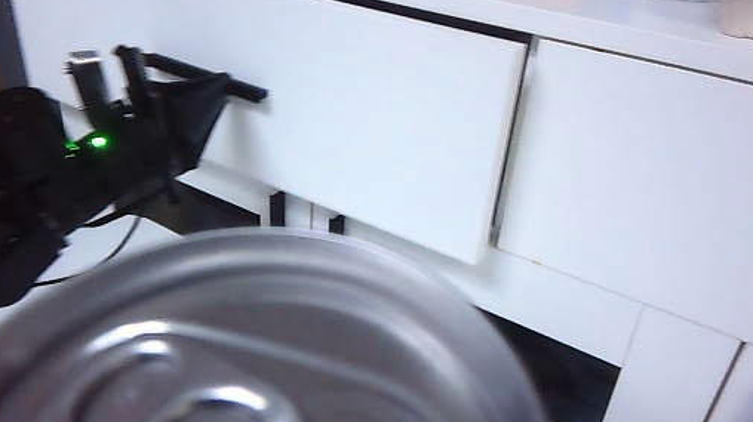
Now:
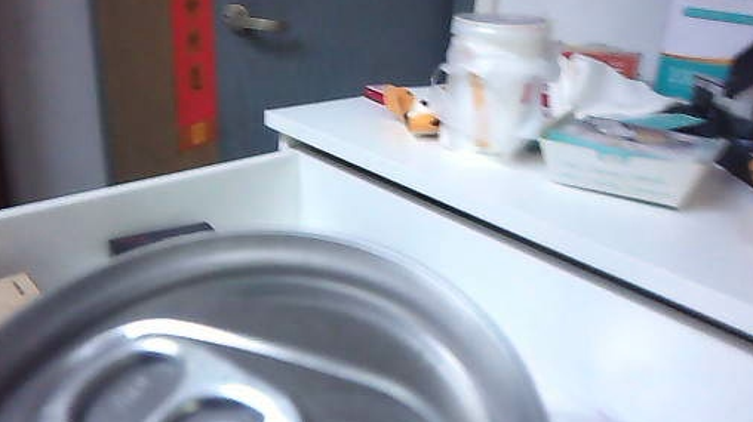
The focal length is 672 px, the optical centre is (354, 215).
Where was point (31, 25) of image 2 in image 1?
out of view
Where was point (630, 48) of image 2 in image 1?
out of view
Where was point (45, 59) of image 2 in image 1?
out of view
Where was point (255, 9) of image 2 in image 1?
out of view
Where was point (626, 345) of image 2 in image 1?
[378, 59]
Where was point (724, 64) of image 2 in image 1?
out of view
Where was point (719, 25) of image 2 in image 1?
out of view
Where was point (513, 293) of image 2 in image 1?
[287, 39]
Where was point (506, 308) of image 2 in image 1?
[283, 55]
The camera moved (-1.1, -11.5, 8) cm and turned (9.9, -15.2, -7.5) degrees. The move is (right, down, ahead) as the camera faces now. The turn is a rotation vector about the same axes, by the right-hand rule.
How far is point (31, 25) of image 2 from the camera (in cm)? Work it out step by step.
In image 1: out of view, so can't triangulate
Depth by eye ≈ 201.4 cm
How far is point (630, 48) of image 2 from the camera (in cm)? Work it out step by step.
In image 1: out of view, so can't triangulate
Depth by eye ≈ 109.6 cm
